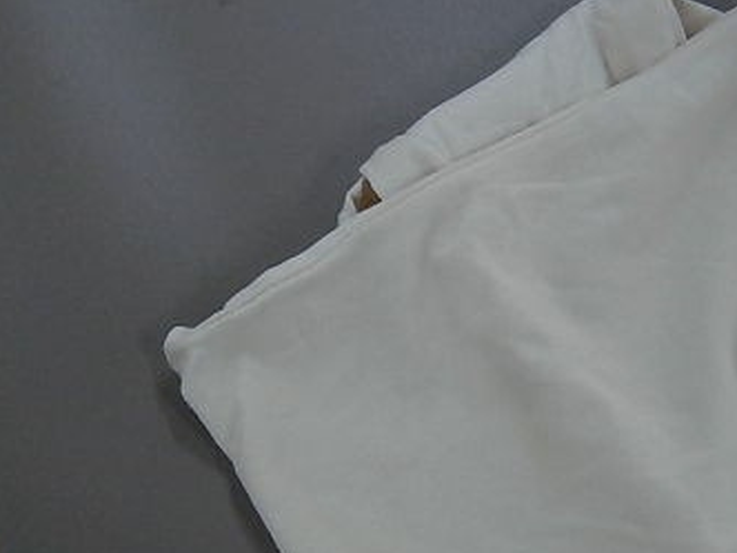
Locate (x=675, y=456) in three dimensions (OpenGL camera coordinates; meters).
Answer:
(0.093, -0.054, -0.302)

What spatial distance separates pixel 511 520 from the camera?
294 millimetres

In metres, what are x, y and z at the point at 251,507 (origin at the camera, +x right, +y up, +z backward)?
(-0.033, -0.066, -0.295)

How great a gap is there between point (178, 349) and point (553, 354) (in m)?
0.113

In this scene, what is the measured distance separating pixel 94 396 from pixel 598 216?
0.545ft

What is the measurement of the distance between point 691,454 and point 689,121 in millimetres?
119

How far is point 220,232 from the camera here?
13.00 inches

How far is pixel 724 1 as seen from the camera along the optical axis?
0.374 m

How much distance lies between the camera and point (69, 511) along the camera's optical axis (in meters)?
0.294

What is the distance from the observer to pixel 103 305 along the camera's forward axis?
31.9 cm

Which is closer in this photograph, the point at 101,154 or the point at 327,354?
the point at 327,354

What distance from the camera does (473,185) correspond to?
33.9cm

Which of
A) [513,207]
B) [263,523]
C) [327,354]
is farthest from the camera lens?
[513,207]

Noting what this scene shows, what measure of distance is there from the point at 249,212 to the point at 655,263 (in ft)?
0.431

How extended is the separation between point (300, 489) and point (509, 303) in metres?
0.086

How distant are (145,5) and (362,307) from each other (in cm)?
13.2

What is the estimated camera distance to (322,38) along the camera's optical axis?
14.21 inches

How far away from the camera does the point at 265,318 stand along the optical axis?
0.318m

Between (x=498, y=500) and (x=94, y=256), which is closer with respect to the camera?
(x=498, y=500)

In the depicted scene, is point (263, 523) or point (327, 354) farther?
point (327, 354)

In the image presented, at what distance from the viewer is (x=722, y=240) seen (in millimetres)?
333

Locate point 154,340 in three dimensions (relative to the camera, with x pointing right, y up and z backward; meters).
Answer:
(-0.063, -0.019, -0.315)

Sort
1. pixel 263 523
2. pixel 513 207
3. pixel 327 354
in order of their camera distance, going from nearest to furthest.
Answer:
pixel 263 523, pixel 327 354, pixel 513 207
